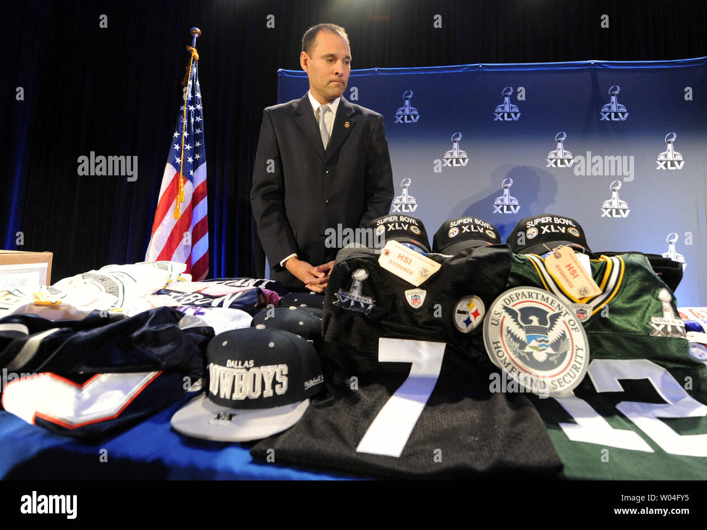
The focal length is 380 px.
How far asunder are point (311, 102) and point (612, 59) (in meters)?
3.08

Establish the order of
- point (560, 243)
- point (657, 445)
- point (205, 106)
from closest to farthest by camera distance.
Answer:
point (657, 445), point (560, 243), point (205, 106)

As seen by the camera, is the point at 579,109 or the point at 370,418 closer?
the point at 370,418

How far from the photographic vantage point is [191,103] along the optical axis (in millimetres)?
3320

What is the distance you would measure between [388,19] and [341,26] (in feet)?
1.44

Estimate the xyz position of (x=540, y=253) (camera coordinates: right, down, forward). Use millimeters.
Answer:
(519, -32, 1047)

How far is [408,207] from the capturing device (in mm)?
3170

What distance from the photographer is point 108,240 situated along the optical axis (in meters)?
3.93

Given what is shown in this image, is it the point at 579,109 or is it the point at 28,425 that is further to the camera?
the point at 579,109

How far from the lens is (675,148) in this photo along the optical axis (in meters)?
2.97

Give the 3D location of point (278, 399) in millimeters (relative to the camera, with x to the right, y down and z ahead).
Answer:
(-132, 239, 671)

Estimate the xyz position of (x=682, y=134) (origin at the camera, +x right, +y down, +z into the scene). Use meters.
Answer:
(2.60, -1.03, 2.97)

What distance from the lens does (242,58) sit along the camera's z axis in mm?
3758

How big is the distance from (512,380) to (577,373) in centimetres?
13

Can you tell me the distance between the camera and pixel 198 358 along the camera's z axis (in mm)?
758

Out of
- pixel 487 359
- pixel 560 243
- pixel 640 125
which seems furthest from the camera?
pixel 640 125

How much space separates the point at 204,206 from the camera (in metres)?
3.28

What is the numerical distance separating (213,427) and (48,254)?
2000 millimetres

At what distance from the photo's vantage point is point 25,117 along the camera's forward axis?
12.6ft

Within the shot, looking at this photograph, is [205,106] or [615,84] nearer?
[615,84]

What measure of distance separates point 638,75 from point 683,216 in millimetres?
1176

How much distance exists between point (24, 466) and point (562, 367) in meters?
0.93

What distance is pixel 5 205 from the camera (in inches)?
151
